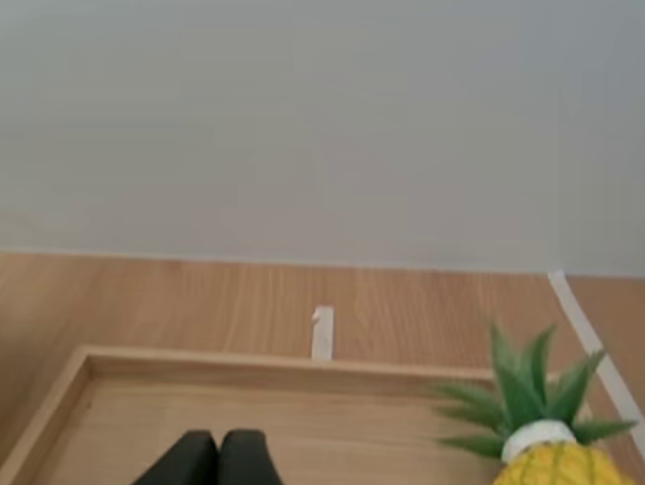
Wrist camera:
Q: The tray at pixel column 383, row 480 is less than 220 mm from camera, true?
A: No.
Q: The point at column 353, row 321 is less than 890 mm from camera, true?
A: Yes.
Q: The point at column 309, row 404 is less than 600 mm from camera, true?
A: Yes.
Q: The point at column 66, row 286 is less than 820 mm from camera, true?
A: Yes.
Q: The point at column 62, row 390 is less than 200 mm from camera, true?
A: No.
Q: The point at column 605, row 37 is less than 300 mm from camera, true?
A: No.
